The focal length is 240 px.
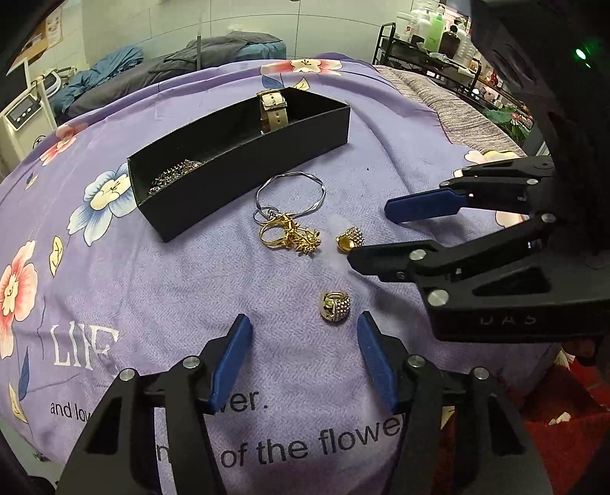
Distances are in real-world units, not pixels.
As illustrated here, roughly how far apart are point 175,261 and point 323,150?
0.520ft

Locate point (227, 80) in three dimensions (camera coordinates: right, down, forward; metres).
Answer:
(-0.144, -0.333, 0.329)

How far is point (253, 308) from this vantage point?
0.127 m

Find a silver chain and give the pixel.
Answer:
(174, 176)

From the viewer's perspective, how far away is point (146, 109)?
311mm

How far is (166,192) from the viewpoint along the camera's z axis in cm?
12.7

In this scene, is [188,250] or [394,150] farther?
[394,150]

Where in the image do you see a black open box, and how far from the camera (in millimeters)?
[244, 167], 158 millimeters

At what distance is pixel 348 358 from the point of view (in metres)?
0.111

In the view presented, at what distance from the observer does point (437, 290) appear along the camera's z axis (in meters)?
0.067

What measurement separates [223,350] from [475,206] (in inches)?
6.23

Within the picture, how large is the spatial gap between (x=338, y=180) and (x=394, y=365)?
0.147m

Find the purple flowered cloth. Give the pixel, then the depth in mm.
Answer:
(114,286), 129 mm

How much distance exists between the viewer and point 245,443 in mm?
84

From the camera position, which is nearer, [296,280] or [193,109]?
[296,280]

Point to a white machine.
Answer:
[27,110]

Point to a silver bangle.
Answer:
[291,194]

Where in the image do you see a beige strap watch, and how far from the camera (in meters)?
(272, 108), 0.163 meters

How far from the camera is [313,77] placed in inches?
11.80

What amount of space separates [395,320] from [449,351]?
1.51 inches

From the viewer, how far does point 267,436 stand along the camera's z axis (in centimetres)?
8.7

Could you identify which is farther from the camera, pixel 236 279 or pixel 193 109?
pixel 193 109

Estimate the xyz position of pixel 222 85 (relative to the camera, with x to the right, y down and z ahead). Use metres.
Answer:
(-0.152, -0.318, 0.328)
